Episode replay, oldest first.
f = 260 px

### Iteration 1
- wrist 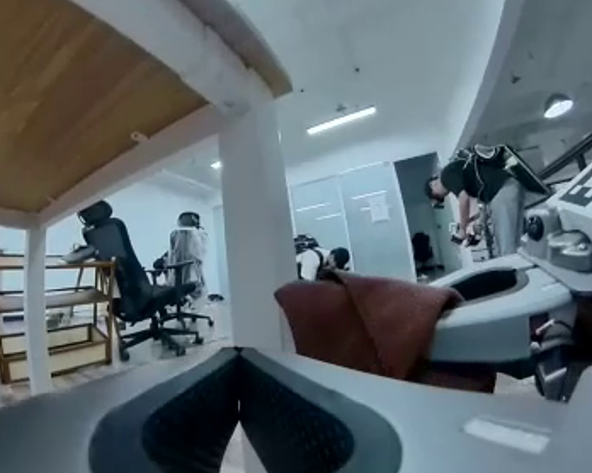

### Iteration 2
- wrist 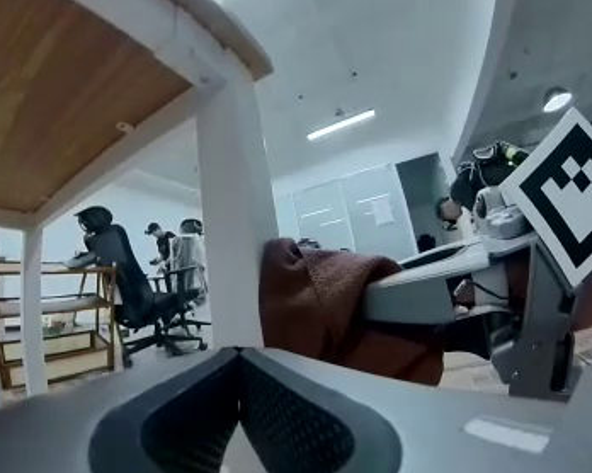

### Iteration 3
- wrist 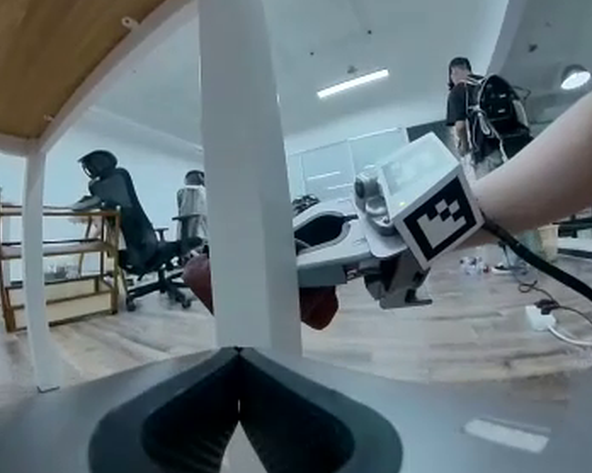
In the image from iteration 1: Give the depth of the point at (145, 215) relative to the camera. 175.2 in
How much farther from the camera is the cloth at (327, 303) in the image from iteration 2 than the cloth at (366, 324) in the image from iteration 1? 1.3 in
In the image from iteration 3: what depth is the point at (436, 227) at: 7.5 in
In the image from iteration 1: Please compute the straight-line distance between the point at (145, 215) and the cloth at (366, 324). 206.8 in
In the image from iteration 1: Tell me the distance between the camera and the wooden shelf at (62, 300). 40.0 in
